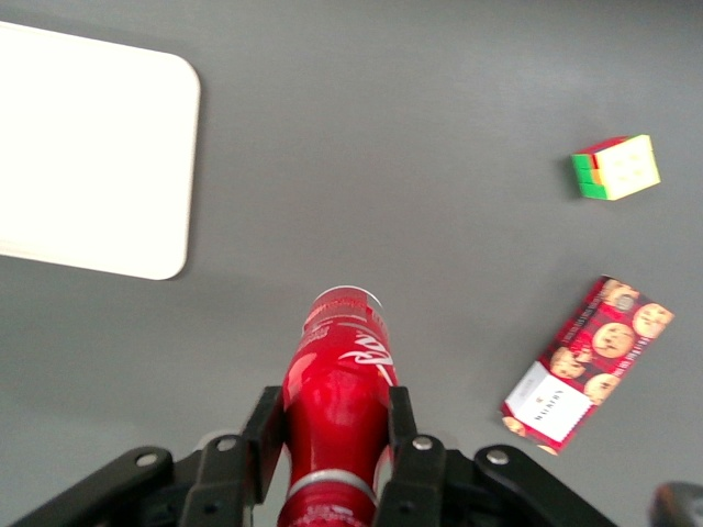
Prompt: distance from camera to the point at [252, 34]? Report lengths in centimetres. Number only.
Response: 47.9

Prompt: what depth is the point at [623, 259] at
Report lengths in centimetres. Number only.
Response: 54.9

Prompt: Camera-to-point at [299, 184] range? Report lengths in centimetres. Number only.
Response: 52.0

Prompt: What is the depth value of the point at [349, 208]? Report lengths in centimetres. Number only.
Response: 52.8

Prompt: Find the depth of the point at [582, 118]. Report lengths in centimetres. Number only.
Response: 50.6

Prompt: Compute the depth of the point at [497, 256] in camera coordinates. Report lengths in centimetres. Number only.
Response: 54.5

Prompt: how far away is the point at [559, 168] from the camera in this shot
Report lengths in centimetres. Number only.
Response: 52.0

